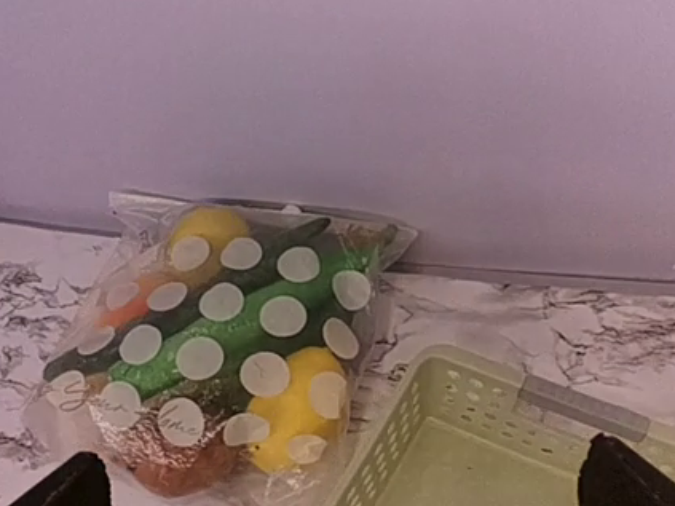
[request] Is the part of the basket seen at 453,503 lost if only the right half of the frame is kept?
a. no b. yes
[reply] a. no
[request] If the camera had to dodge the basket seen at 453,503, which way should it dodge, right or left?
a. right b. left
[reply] b. left
